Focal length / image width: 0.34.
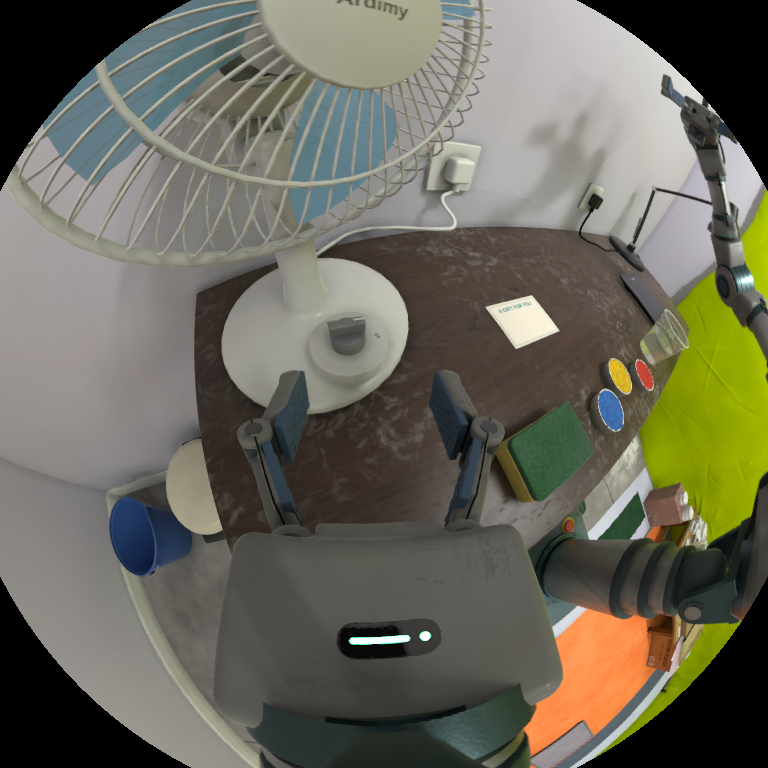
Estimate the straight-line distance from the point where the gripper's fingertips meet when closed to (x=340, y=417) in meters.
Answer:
0.10

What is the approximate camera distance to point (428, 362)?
26.3 cm

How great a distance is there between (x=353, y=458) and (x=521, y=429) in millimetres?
170

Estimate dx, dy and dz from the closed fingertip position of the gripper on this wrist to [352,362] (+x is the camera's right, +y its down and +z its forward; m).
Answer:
(-0.019, -0.026, 0.079)

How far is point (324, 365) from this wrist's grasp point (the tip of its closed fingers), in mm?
90

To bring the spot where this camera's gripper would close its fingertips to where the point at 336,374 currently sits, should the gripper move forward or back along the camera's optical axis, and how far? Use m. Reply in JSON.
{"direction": "forward", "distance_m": 0.073}

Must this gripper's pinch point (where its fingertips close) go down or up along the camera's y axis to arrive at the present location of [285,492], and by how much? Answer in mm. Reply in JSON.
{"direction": "down", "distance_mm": 26}

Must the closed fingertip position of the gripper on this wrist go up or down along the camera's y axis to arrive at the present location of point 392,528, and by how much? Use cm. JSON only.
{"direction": "down", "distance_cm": 2.8}

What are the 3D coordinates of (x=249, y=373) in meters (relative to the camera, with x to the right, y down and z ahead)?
(-0.127, -0.010, 0.222)

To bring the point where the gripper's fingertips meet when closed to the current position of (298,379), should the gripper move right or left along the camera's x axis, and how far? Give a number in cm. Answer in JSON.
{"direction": "left", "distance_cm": 3.6}

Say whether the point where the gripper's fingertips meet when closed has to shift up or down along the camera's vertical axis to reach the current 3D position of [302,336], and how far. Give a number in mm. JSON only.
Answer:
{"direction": "up", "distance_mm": 51}

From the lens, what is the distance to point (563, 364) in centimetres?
27.9

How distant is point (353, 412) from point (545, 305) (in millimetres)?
320

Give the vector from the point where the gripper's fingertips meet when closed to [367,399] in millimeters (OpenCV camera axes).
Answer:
(-8, 7, 105)

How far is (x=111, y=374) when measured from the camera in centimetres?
29.3

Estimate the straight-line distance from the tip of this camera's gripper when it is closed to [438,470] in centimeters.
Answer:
11.9

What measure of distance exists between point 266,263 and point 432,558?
1.277ft

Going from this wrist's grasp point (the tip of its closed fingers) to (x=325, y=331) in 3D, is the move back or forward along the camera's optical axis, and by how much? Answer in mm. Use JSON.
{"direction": "forward", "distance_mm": 91}

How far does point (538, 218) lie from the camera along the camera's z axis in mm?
430

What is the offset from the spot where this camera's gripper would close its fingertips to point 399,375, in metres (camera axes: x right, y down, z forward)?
(0.023, -0.016, 0.118)
